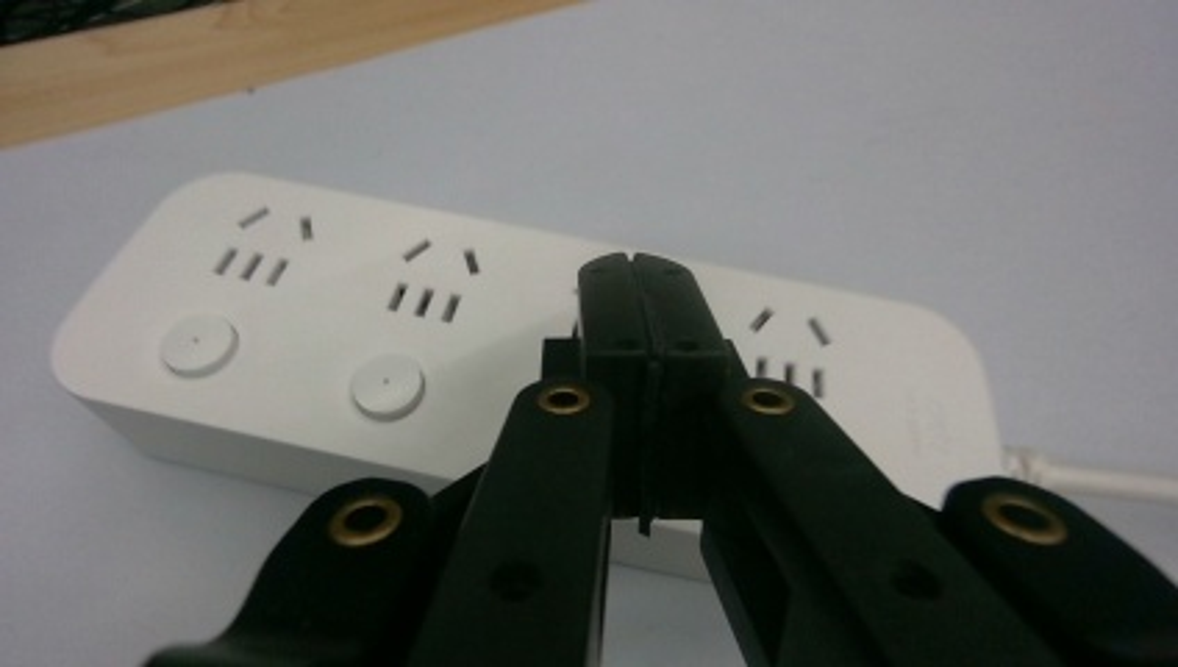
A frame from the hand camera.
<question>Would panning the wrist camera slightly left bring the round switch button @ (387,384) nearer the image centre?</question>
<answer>yes</answer>
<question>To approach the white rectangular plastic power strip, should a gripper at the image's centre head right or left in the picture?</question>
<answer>left</answer>
